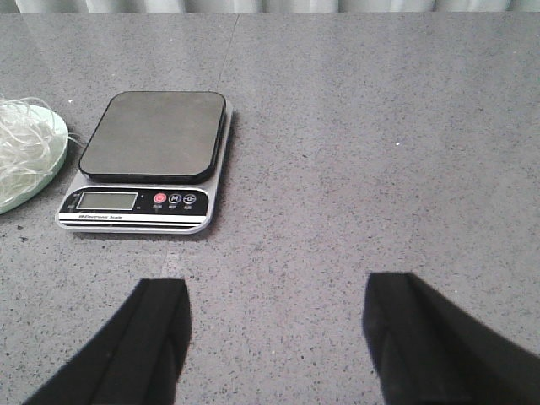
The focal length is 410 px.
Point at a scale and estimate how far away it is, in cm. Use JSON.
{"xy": [147, 179], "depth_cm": 41.0}
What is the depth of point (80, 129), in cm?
51.7
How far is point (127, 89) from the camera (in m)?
0.574
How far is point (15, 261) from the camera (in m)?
0.386
